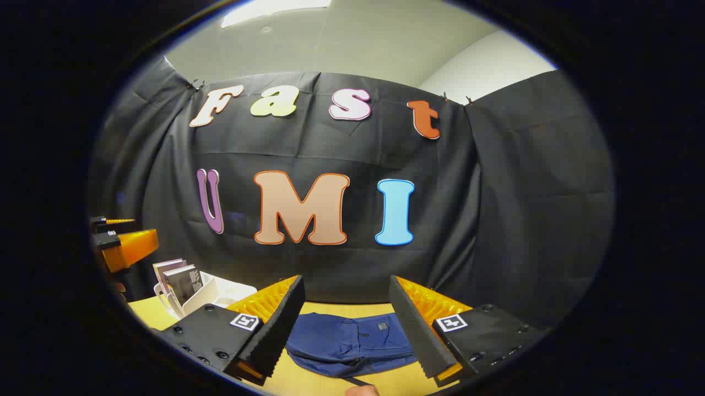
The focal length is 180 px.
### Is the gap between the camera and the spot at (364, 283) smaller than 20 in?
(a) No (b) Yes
(a)

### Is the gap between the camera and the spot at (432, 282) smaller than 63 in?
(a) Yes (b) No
(a)

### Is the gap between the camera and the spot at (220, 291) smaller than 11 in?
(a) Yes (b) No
(b)

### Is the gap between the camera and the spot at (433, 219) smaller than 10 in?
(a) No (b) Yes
(a)

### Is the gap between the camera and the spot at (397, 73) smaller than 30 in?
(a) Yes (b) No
(b)

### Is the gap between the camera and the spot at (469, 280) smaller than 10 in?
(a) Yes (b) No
(b)

